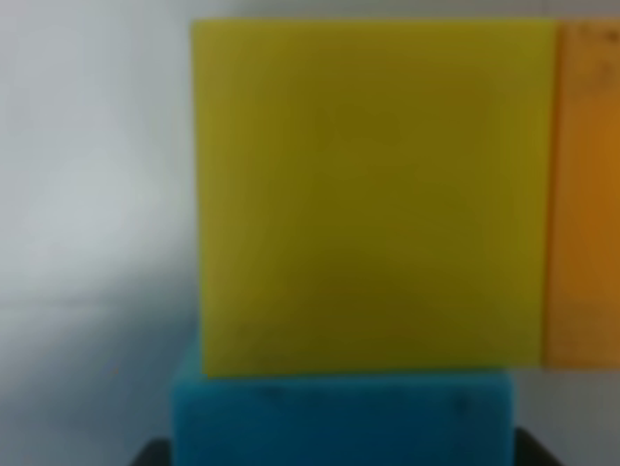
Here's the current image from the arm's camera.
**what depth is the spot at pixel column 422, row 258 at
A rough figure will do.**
Approximately 0.10 metres

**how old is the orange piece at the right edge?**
Can't tell from a photo.

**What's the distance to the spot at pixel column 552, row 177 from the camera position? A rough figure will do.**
Approximately 0.10 metres

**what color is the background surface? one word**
Gray

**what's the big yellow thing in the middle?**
It's a plain yellow block with a square face.

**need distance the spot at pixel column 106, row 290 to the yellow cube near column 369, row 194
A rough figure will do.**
Approximately 0.05 metres

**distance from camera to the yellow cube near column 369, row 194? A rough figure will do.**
Approximately 0.09 metres

